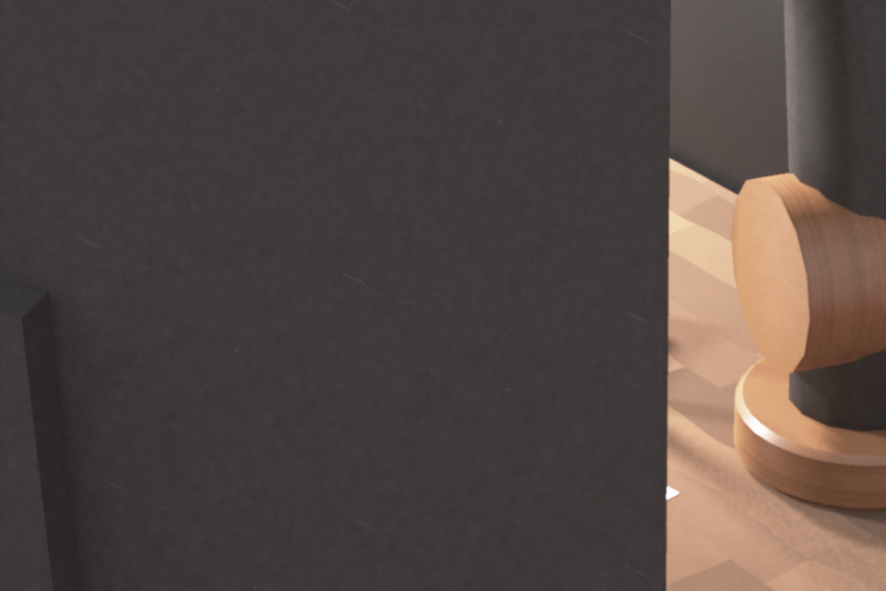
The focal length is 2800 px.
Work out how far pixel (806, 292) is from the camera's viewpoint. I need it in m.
1.46 m
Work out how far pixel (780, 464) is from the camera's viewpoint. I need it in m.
1.53 m
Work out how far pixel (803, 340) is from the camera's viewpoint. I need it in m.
1.47 m
